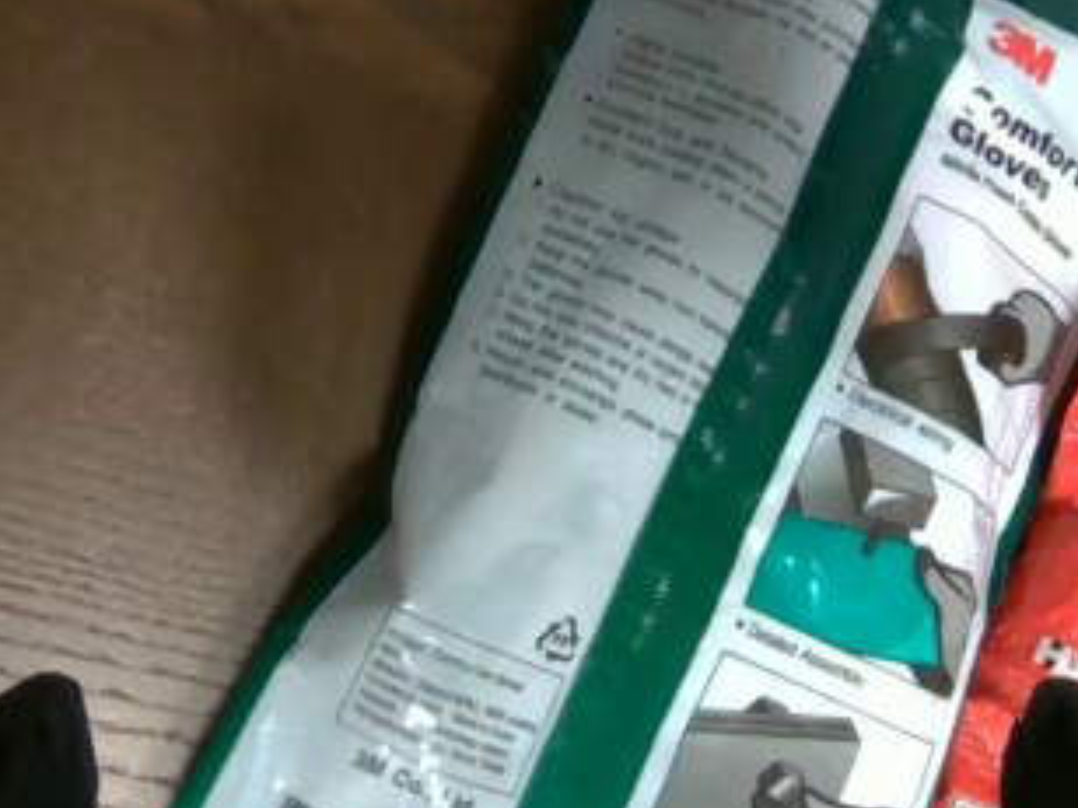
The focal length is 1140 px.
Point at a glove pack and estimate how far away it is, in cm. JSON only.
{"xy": [743, 414], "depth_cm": 20.1}
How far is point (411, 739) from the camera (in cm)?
18.8
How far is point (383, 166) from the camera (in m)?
0.22
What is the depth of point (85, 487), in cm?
21.0
